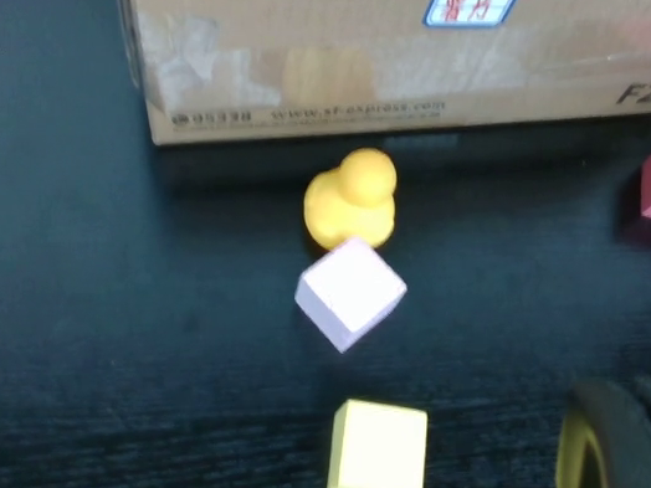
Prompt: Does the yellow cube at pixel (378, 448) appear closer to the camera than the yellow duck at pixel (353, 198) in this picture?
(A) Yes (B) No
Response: A

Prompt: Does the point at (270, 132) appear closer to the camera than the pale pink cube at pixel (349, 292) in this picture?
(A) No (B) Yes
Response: A

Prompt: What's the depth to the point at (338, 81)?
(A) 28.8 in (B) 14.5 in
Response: B

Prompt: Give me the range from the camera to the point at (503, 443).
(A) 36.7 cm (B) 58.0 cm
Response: A

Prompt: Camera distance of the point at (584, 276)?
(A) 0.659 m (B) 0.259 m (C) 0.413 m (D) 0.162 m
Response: C

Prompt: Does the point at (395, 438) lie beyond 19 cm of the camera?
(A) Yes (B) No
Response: A

